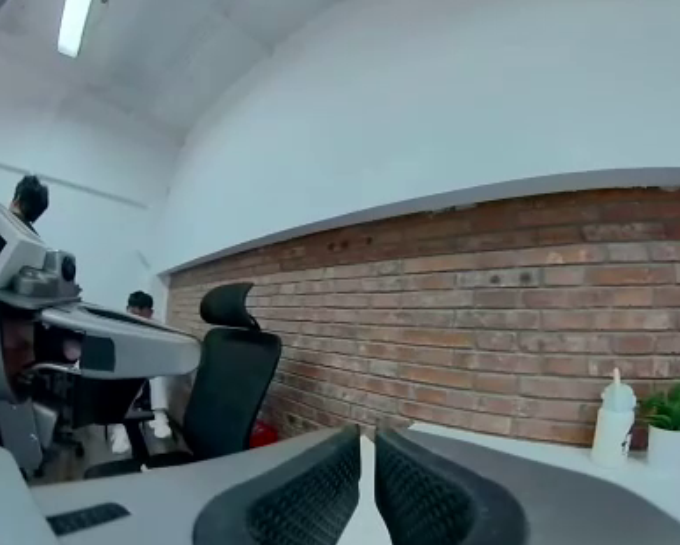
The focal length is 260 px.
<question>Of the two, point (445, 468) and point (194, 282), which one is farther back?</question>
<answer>point (194, 282)</answer>
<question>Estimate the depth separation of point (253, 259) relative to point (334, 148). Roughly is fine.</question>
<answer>50 centimeters</answer>
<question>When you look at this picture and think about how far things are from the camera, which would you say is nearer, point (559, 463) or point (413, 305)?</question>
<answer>point (559, 463)</answer>
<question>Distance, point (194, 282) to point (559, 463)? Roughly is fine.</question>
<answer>258 centimeters</answer>
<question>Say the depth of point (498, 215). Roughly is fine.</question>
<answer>74 centimeters</answer>
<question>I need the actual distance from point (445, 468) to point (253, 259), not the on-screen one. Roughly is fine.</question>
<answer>162 centimeters</answer>
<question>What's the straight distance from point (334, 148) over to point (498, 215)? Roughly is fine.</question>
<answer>71 centimeters</answer>
